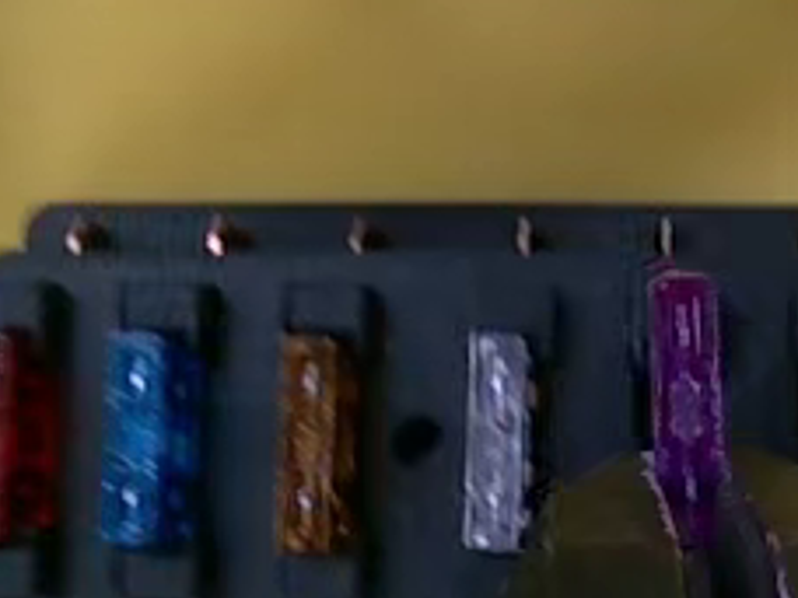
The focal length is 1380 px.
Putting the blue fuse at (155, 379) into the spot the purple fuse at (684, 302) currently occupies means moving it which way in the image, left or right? right
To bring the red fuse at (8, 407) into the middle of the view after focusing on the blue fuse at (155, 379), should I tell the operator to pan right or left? left
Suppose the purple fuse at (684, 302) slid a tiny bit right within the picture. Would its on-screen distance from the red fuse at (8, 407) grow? yes
